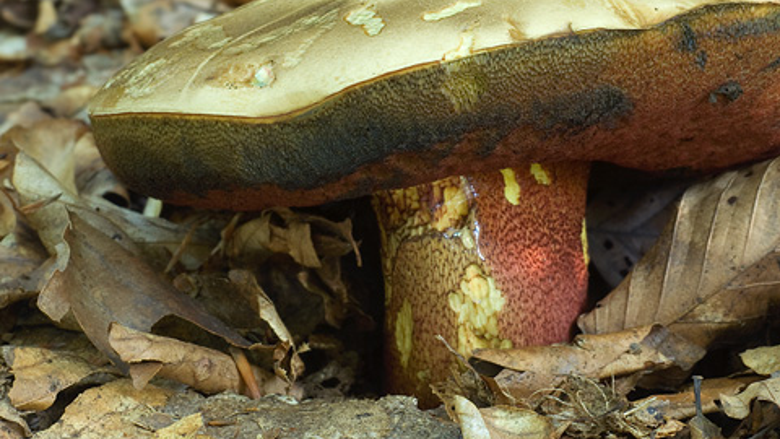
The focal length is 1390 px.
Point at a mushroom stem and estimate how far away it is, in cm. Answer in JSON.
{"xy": [480, 267], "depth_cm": 30.5}
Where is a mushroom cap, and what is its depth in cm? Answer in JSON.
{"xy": [475, 72], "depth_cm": 25.7}
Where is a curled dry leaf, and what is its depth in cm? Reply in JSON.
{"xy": [736, 249], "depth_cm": 31.3}
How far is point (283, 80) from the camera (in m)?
0.263
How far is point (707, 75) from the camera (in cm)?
27.3
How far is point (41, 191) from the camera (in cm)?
34.6
